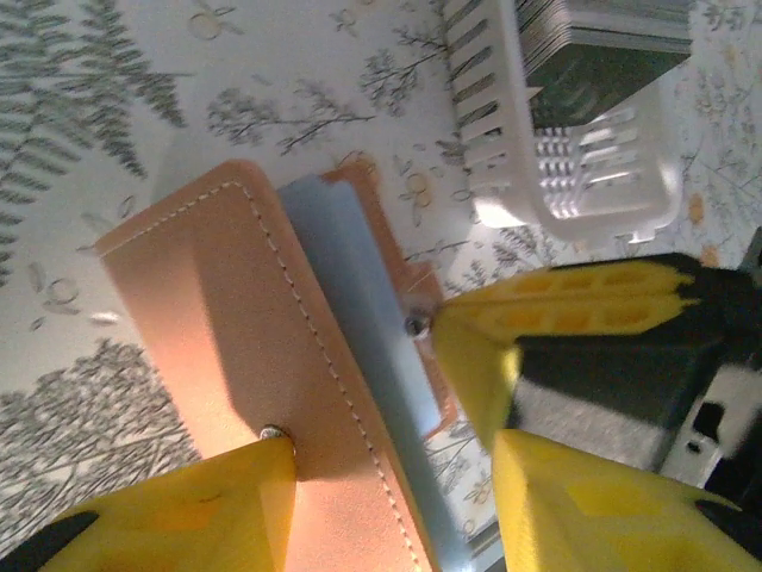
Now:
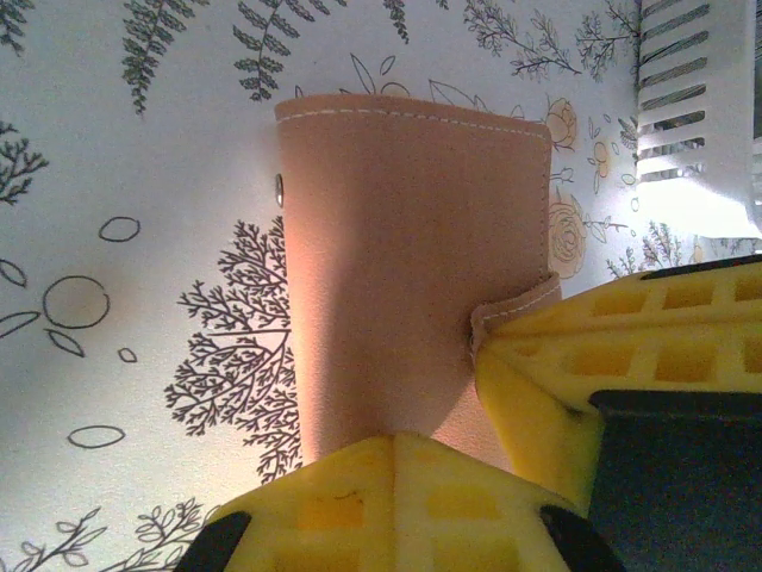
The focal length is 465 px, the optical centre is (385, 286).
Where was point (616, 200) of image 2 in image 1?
[447, 222]
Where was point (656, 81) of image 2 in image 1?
[466, 96]
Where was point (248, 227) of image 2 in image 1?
[12, 395]
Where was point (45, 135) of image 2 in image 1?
out of view
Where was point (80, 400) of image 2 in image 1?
out of view
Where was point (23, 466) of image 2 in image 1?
out of view
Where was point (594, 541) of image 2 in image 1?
on the gripper
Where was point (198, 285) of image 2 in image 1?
out of view
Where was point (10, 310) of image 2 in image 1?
out of view
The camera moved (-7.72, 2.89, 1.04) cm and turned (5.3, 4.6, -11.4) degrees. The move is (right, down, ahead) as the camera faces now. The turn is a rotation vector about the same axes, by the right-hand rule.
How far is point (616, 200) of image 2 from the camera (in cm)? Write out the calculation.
Same point in image 1: (447, 222)
Lens distortion: small
Without the rotation = (447, 222) rotated by (-5.3, -4.6, 11.4) degrees = (416, 275)
Parallax in x = 416 - 616 = -200 px
Pixels from centre = 416 - 385 = 31 px
Depth = (focal length * move right - pixels from centre * move ahead) / parallax = (465 * (-7.72) - 31 * 1.04) / (-200) = (-3589.8 - 32.24) / (-200) = -3622.04 / (-200) = 18.1 cm
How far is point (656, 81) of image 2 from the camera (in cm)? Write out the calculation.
Same point in image 1: (466, 96)
Lens distortion: small
Without the rotation = (466, 96) rotated by (-5.3, -4.6, 11.4) degrees = (456, 161)
Parallax in x = 456 - 656 = -200 px
Pixels from centre = 456 - 385 = 71 px
Depth = (focal length * move right - pixels from centre * move ahead) / parallax = (465 * (-7.72) - 71 * 1.04) / (-200) = (-3589.8 - 73.84) / (-200) = -3663.64 / (-200) = 18.3 cm
